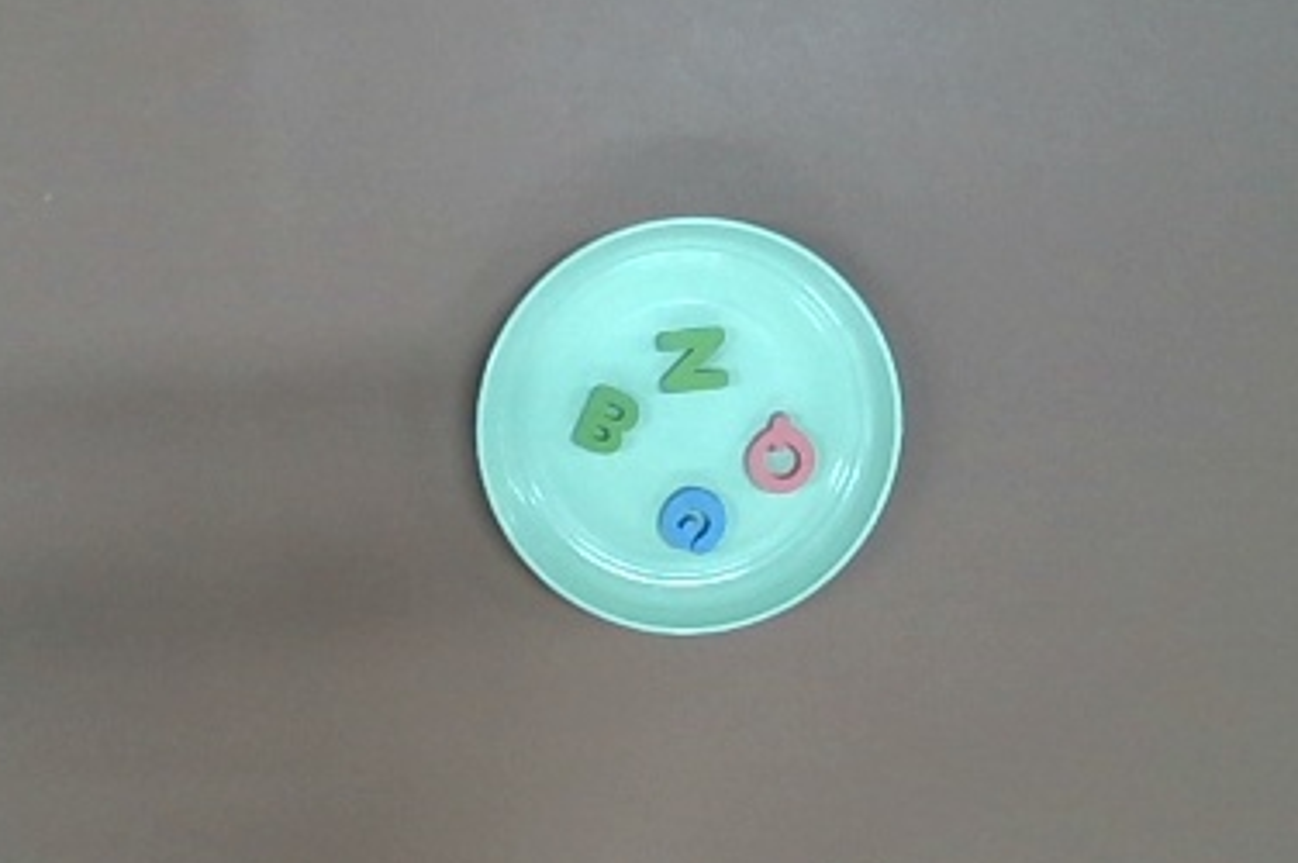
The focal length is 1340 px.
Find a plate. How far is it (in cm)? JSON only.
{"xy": [692, 395], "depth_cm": 64.1}
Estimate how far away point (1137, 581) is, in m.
0.66
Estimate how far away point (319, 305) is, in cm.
64.0
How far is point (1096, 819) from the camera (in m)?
0.68
